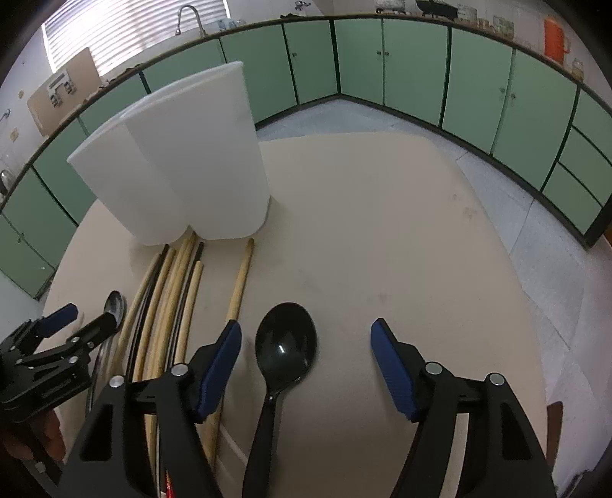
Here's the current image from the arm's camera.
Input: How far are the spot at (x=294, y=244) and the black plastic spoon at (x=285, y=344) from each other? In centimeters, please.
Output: The vector from the spot at (x=294, y=244) to the black plastic spoon at (x=285, y=344) has a length of 7.6 cm.
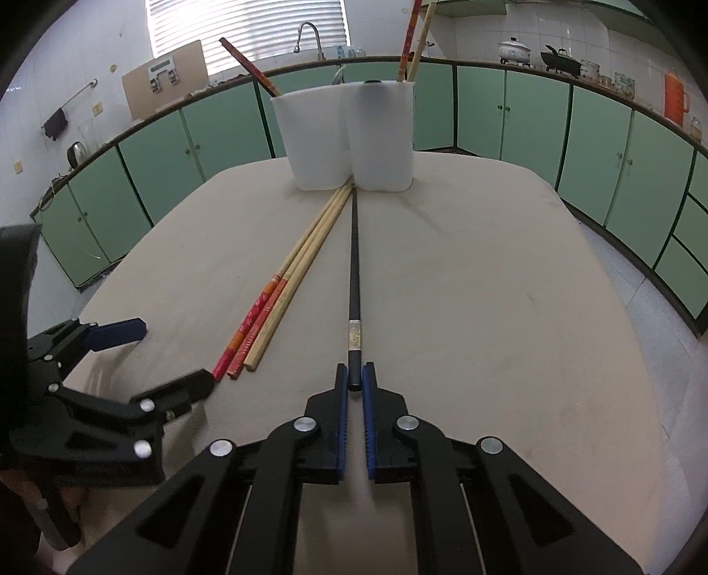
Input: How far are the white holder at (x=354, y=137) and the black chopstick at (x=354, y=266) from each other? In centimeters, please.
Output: The vector from the white holder at (x=354, y=137) to the black chopstick at (x=354, y=266) has a length of 15.1 cm.
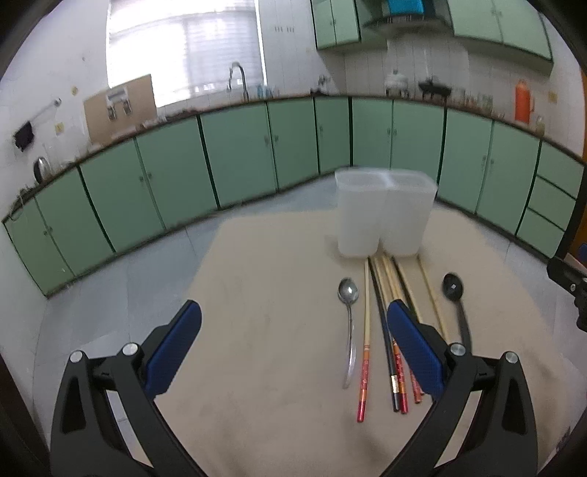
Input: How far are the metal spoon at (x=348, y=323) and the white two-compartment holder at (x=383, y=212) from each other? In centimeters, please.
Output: The vector from the metal spoon at (x=348, y=323) to the white two-compartment holder at (x=383, y=212) has a length of 15.8 cm.
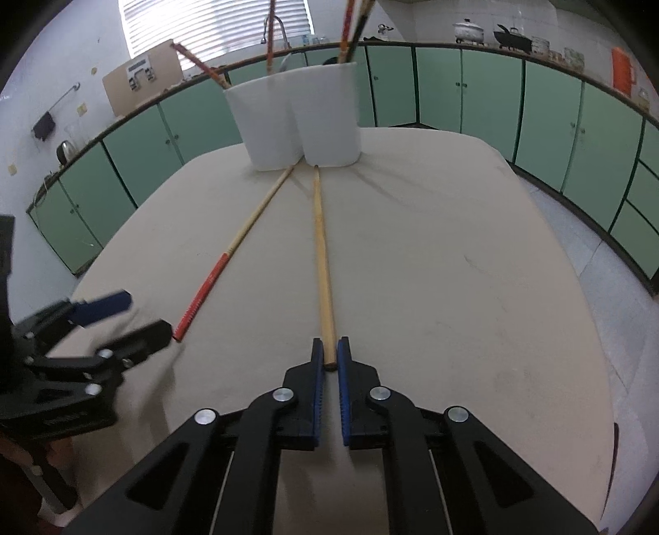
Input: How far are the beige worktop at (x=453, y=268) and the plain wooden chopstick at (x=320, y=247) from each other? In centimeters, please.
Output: The vector from the beige worktop at (x=453, y=268) to the plain wooden chopstick at (x=320, y=247) has a length of 9.1 cm.
